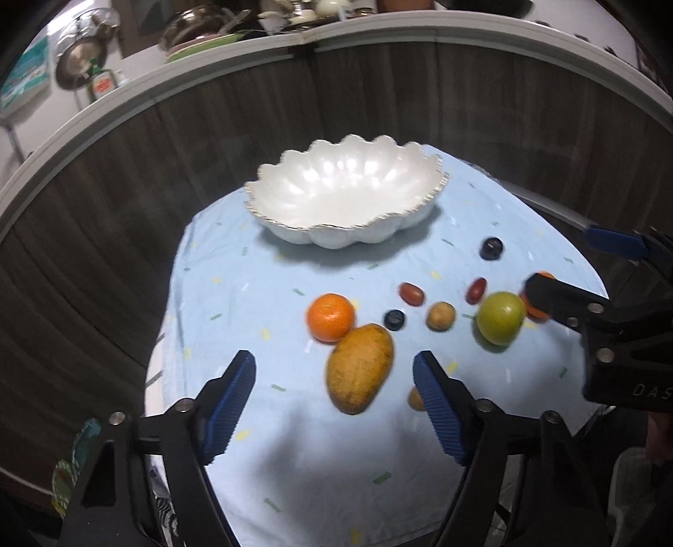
The depth of the orange at (330, 317) is 0.221 m.
The range from the camera to the white bowl at (295, 218) is 0.370 m.
Between the white bowl at (295, 218) and the mango at (361, 368), the distance is 0.257 m.
The picture puts the mango at (361, 368) at a depth of 0.184 m.
Looking at the surface at (462, 391) and the surface at (528, 363), the one further back is the surface at (528, 363).
Taking depth into account, the surface at (446, 131) and the orange at (330, 317) are 0.523 m apart.
Going straight from the surface at (269, 187) to the surface at (457, 287) covers 0.306 m.
The z-distance from the camera to the surface at (269, 187) is 0.378 m.
